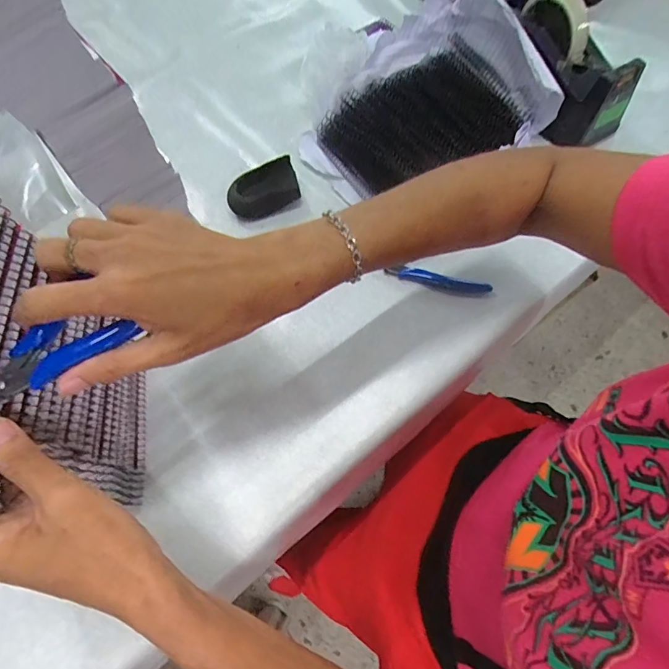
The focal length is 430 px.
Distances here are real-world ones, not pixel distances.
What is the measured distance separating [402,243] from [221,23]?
0.67 m

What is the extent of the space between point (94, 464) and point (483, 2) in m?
0.65

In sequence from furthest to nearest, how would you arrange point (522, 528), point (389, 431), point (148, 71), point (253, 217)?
point (148, 71)
point (253, 217)
point (389, 431)
point (522, 528)

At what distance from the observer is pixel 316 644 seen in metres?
1.01

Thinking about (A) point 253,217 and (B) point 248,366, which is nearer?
(B) point 248,366

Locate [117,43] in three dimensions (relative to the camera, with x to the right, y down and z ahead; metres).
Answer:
(-0.357, -0.480, 0.702)

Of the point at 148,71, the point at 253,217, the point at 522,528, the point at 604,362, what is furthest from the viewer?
the point at 604,362

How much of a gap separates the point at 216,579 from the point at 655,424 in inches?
13.26

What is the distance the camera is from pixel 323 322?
44.6cm

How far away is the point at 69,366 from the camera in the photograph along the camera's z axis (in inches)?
9.37

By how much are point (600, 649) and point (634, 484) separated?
0.10 meters

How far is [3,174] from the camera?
1.869 feet

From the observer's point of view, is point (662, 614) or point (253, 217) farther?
point (253, 217)

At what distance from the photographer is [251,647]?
25.0 cm

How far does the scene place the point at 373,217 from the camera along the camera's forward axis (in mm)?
275

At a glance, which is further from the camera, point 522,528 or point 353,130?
point 353,130

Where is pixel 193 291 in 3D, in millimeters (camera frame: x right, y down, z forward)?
(-78, -24, 235)

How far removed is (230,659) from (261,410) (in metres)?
0.20

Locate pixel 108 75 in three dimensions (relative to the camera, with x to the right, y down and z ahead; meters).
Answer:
(-0.183, -0.210, 0.345)

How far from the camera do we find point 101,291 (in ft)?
0.72

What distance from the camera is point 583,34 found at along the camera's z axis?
0.48m

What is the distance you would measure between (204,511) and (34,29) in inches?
15.30

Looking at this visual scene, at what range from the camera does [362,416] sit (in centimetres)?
40.0
